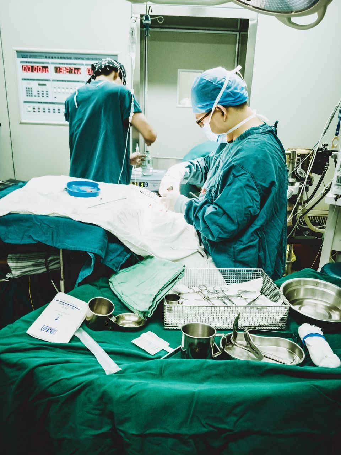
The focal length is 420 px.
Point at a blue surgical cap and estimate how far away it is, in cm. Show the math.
Position in the image: (213, 89)
Edge pixels: (191, 95), (245, 84)
Size in the image = √((245 - 191)² + (95 - 84)²) = 55 px
Real size ≈ 22.2 cm
Depth = focal length × real size / size in the image = 420 × 22.2 / 55 = 169.5 cm
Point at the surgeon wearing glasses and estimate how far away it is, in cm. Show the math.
Position in the image: (233, 180)
Edge pixels: (215, 68), (248, 267)
Size in the image = √((248 - 215)² + (267 - 68)²) = 202 px
Real size ≈ 78.5 cm
Depth = focal length × real size / size in the image = 420 × 78.5 / 202 = 163.2 cm
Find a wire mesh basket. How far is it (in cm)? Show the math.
Position in the image: (227, 312)
Edge pixels: (164, 300), (290, 304)
Size in the image = √((290 - 164)² + (304 - 300)²) = 126 px
Real size ≈ 38.2 cm
Depth = focal length × real size / size in the image = 420 × 38.2 / 126 = 127.3 cm
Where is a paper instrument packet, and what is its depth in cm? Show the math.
Position in the image: (59, 319)
Edge pixels: (35, 337), (82, 301)
Size in the image = √((82 - 35)² + (337 - 301)²) = 59 px
Real size ≈ 17.5 cm
Depth = focal length × real size / size in the image = 420 × 17.5 / 59 = 124.6 cm
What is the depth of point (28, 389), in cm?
105.8
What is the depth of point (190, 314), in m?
1.254
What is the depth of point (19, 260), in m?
1.574
